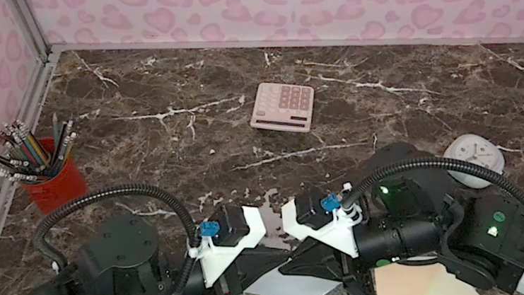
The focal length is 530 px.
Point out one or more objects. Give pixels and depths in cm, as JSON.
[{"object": "coloured pencils bundle", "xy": [18, 153], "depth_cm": 86.4}, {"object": "pink calculator", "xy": [281, 107], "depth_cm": 109.3}]
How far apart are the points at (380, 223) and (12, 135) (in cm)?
59.9
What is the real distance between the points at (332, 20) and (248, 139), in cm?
35.7
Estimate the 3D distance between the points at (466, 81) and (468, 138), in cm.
18.1
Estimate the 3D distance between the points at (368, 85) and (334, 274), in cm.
60.5
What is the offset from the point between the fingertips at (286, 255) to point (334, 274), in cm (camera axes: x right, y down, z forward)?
5.6, 2.3, 0.1
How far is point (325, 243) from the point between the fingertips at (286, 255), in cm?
7.8
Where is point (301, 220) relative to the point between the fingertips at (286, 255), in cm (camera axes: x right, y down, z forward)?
1.3, -6.0, -8.0
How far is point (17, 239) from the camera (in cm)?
93.7
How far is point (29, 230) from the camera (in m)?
0.950
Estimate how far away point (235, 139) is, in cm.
106.6
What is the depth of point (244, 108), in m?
1.115
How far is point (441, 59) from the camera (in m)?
1.203
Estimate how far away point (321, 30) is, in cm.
124.6
